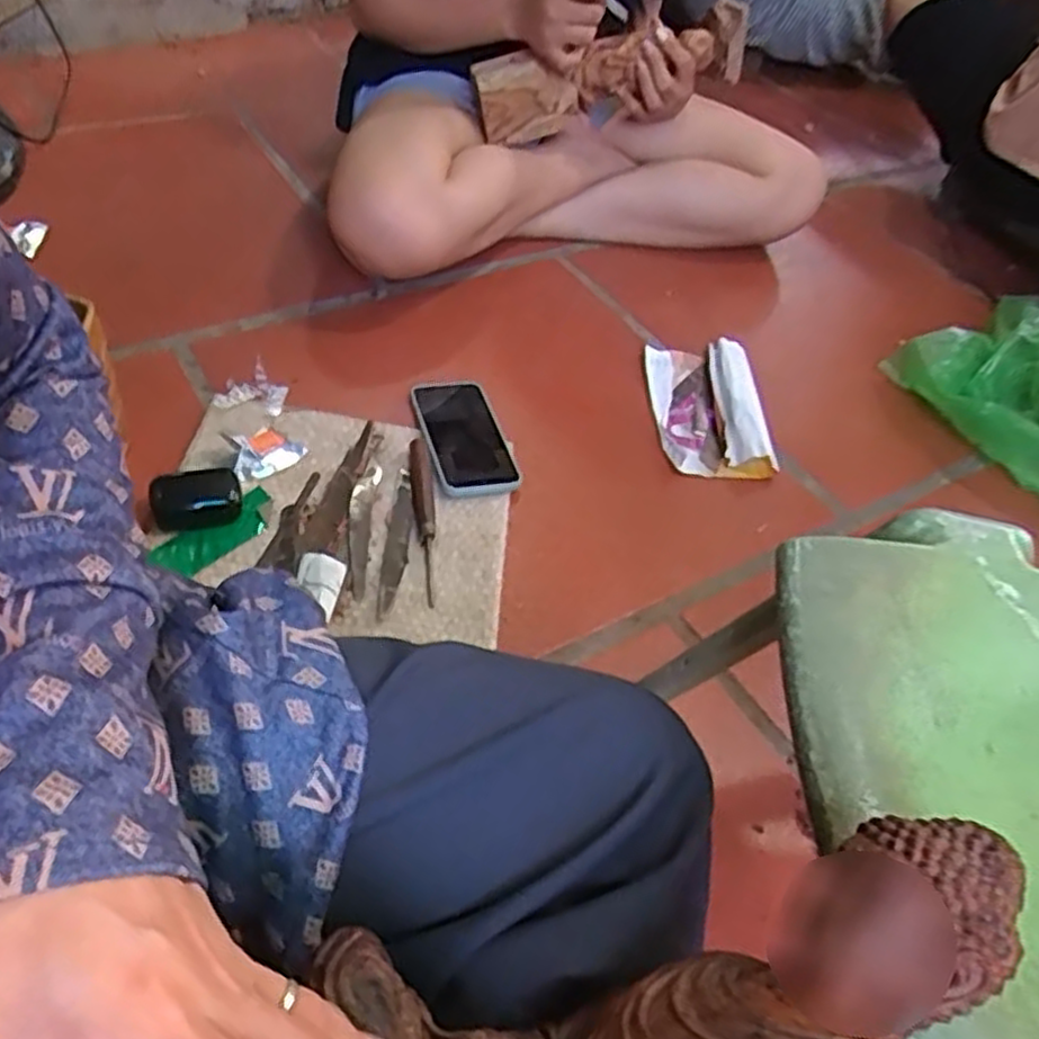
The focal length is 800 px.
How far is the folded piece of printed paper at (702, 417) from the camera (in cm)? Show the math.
Opposite edges: (721, 337), (759, 480)
Real size across the view ≈ 16.0 cm
Apparent size = sqrt((759 - 721)^2 + (480 - 337)^2) = 148 px
Distance = focal length * real size / apparent size = 800 * 16.0 / 148 = 86.5 cm
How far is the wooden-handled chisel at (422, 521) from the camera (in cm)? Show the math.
Opposite edges: (416, 436), (434, 608)
Real size across the view ≈ 15.9 cm
Apparent size = sqrt((434 - 416)^2 + (608 - 436)^2) = 173 px
Distance = focal length * real size / apparent size = 800 * 15.9 / 173 = 73.5 cm
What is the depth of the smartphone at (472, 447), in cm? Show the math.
Opposite edges: (444, 383), (485, 496)
Real size across the view ≈ 12.1 cm
Apparent size = sqrt((485 - 444)^2 + (496 - 383)^2) = 120 px
Distance = focal length * real size / apparent size = 800 * 12.1 / 120 = 80.7 cm
